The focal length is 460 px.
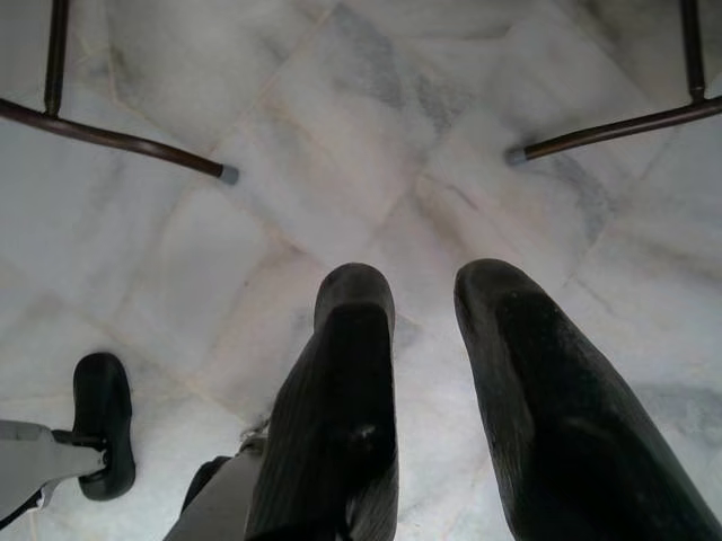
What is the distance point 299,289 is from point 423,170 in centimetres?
25.5

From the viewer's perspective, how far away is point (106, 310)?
0.645 metres

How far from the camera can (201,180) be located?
2.185ft

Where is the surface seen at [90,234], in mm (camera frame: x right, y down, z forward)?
(-389, -44, 653)

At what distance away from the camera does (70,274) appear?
2.123 feet

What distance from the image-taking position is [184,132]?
67.1 cm

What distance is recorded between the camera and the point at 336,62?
2.273 ft

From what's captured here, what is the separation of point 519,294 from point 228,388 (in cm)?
62.6

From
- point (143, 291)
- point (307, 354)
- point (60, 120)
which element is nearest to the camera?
point (307, 354)

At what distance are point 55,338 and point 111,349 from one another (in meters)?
0.079

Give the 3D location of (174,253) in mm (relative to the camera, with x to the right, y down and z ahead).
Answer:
(-269, -18, 655)

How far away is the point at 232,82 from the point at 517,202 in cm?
46.4

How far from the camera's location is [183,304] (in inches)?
25.56

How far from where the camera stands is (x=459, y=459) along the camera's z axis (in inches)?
25.31

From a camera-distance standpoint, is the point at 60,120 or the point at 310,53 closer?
the point at 60,120

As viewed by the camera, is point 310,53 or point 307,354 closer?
point 307,354

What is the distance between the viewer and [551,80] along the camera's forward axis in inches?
27.97

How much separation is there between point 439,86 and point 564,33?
0.231 meters

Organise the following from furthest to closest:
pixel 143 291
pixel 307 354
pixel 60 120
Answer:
pixel 143 291 → pixel 60 120 → pixel 307 354

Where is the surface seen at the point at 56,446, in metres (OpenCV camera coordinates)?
(-0.323, 0.193, 0.481)

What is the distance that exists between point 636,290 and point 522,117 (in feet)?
1.026

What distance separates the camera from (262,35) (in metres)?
0.691

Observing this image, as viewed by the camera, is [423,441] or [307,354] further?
[423,441]
